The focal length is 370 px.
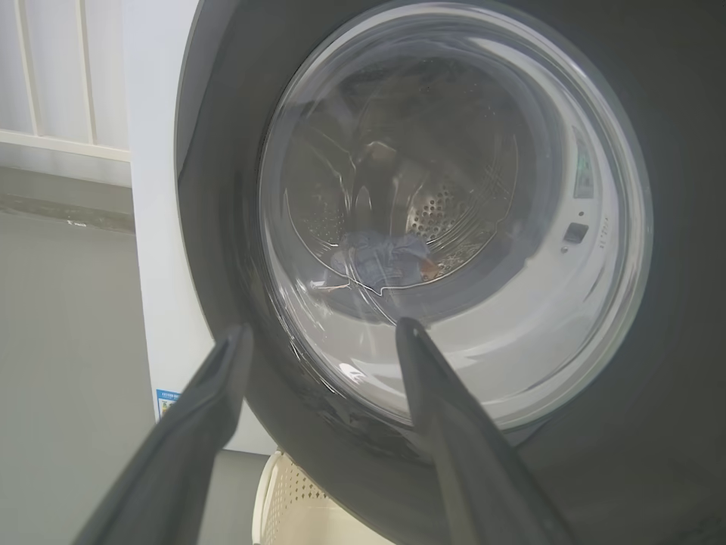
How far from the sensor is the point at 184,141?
330mm

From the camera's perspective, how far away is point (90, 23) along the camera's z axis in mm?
964

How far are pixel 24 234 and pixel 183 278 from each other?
40.39 inches

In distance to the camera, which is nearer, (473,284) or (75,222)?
(473,284)

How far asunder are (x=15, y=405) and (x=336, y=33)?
742 millimetres

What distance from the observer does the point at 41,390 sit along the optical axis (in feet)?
1.93

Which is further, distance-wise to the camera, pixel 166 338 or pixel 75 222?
pixel 75 222

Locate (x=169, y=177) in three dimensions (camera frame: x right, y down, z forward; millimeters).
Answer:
(-199, -98, 371)

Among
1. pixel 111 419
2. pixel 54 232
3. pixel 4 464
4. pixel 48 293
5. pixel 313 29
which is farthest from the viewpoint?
pixel 54 232

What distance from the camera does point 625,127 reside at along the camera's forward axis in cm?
33.7

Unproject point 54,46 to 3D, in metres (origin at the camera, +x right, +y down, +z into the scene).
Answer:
(-0.875, -0.647, 0.974)

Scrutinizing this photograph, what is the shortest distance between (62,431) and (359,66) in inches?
26.68

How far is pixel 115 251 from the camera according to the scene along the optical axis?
1052 millimetres

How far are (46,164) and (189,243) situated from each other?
1278mm

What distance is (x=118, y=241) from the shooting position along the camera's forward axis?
43.83 inches

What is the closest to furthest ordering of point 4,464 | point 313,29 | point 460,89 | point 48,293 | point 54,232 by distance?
1. point 313,29
2. point 460,89
3. point 4,464
4. point 48,293
5. point 54,232

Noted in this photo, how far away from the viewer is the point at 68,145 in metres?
1.10

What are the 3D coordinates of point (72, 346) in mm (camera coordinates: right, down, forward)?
(-591, 150, 694)

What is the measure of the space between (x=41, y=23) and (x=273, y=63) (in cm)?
116.1

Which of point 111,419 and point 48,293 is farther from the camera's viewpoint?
point 48,293

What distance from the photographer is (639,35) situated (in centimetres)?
30.2

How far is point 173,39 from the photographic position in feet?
1.05

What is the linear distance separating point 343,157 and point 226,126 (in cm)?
12.5
